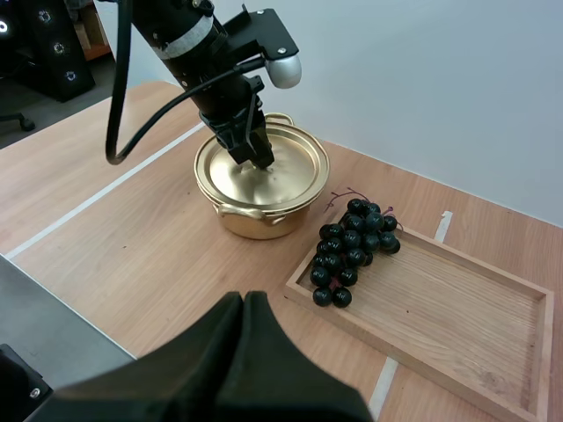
1. The spot at (324, 283) is how far from the camera in mm? Answer in JSON.
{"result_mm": 352}
2. hey which is further back, the wooden tray at (457, 308) or the spot at (228, 13)
Answer in JSON.
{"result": "spot at (228, 13)"}
3. Tell me the distance between the camera and the spot at (371, 68). Answer in mm. Answer in JSON.
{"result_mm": 486}
4. Estimate how far from the lens the spot at (47, 271) is. Answer in mm. Answer in JSON.
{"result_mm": 401}
